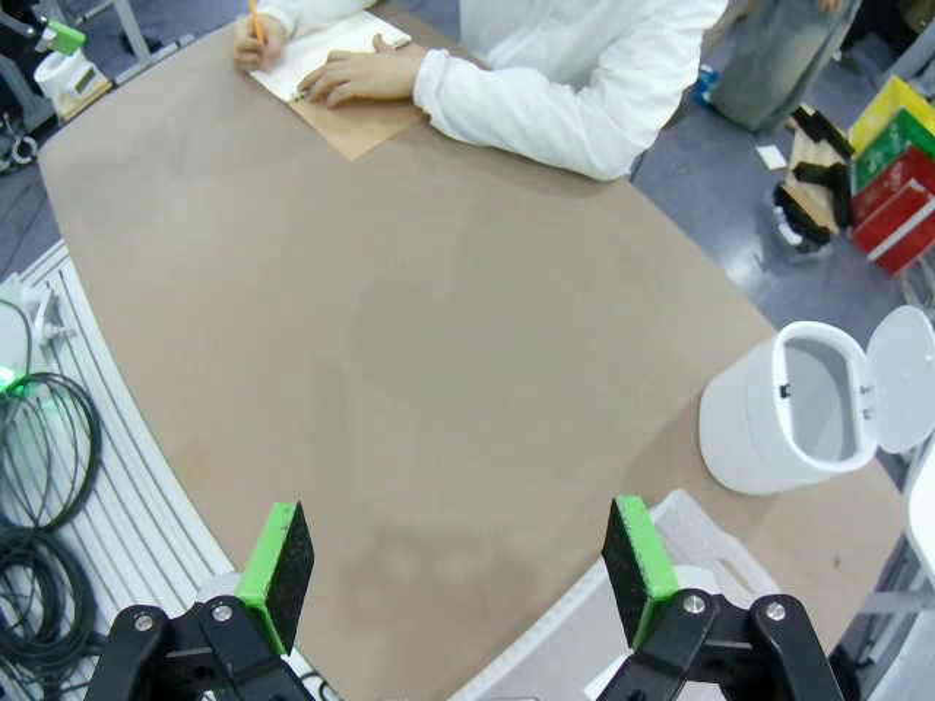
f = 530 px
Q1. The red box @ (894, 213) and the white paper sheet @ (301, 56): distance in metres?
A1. 2.129 m

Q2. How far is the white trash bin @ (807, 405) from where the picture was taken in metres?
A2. 0.468 m

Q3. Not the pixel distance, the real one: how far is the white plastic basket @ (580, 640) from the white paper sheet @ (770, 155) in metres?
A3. 2.174 m

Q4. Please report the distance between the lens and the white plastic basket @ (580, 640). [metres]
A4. 0.425 m

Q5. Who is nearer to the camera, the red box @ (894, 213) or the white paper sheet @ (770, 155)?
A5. the red box

